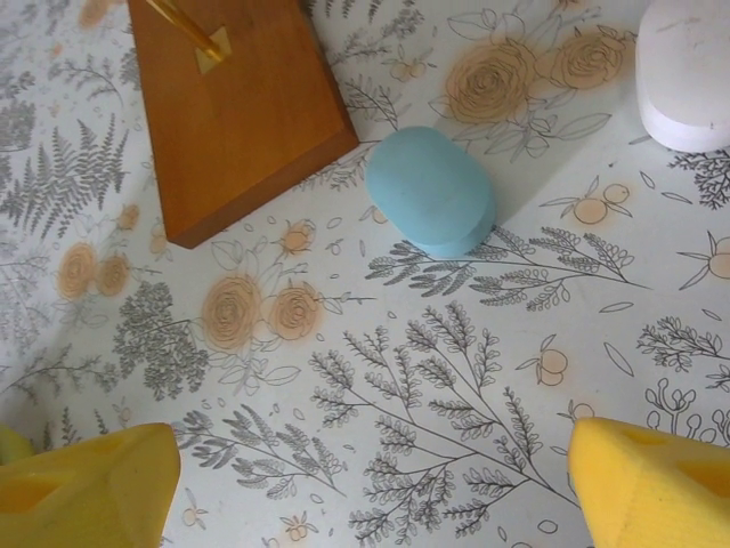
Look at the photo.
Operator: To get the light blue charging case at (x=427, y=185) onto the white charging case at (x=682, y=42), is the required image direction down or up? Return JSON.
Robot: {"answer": "up"}
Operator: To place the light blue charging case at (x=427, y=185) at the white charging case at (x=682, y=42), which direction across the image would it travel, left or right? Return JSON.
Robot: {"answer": "right"}
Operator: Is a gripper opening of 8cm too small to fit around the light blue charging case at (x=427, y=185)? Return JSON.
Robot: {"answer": false}
